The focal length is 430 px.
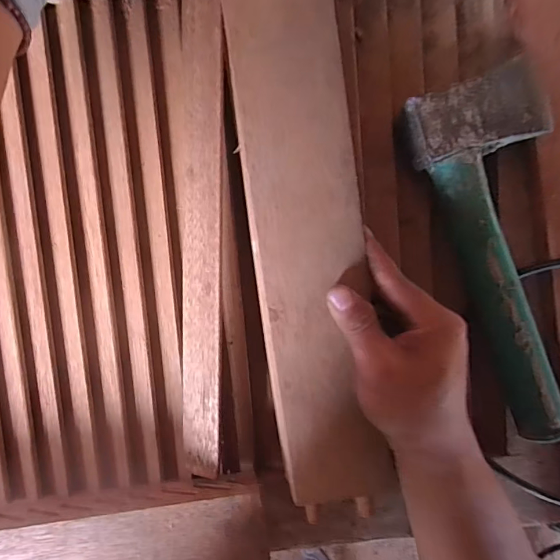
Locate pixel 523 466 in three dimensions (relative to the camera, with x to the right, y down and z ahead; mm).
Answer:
(188, 152, 371)

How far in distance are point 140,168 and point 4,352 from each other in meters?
0.183

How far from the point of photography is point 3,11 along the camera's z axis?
22.5 cm

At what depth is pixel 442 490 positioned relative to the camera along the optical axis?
0.924 ft

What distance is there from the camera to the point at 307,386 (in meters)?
0.295

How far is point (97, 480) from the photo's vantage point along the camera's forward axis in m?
0.315

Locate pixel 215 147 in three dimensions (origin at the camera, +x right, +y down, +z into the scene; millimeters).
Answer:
(-48, -90, 300)

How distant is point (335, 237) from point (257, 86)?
11.1 cm

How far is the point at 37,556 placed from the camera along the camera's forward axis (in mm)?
261

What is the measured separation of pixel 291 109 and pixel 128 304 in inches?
7.18

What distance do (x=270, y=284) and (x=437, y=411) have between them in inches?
4.99

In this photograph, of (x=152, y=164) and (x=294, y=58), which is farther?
(x=152, y=164)

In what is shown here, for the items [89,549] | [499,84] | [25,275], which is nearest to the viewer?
[89,549]

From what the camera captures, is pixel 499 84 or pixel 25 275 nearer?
pixel 25 275

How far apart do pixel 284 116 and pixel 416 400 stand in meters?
0.196

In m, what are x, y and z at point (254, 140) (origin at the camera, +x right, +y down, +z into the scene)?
(-0.021, -0.091, 0.291)

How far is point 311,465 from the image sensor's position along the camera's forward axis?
29.6 cm

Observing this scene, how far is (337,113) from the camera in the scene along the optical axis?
30.1cm

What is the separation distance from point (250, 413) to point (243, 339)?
2.43 inches

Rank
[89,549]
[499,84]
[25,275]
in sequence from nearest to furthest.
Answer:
[89,549] → [25,275] → [499,84]

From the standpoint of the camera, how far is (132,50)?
0.322 meters

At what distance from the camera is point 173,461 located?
0.331 m

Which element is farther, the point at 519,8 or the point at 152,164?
the point at 519,8
